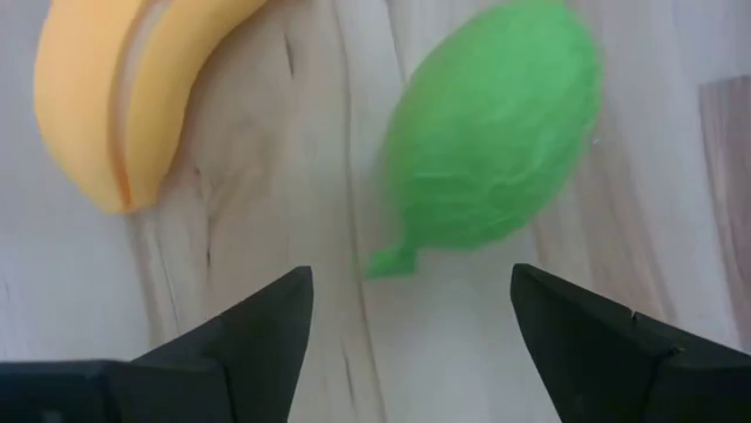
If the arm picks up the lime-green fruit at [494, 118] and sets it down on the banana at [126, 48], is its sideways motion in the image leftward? Yes.
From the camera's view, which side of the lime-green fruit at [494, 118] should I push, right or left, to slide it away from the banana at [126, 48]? Left.
